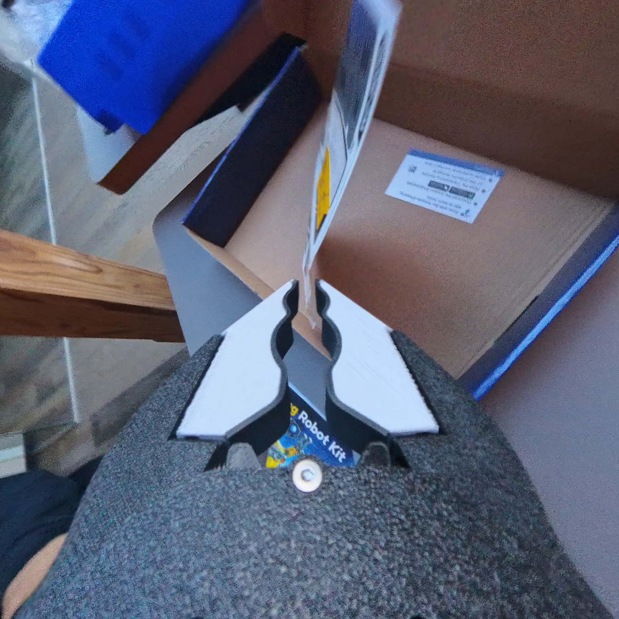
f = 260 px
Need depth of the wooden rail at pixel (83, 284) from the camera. Maybe 655 mm.
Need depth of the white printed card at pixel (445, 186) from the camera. Maybe 243 mm.
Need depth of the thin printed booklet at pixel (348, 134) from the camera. Maybe 124 mm.
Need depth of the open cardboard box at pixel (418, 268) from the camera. Maybe 243 mm.
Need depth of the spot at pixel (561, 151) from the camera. Maybe 188 mm.
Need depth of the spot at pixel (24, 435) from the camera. Maybe 1767 mm.
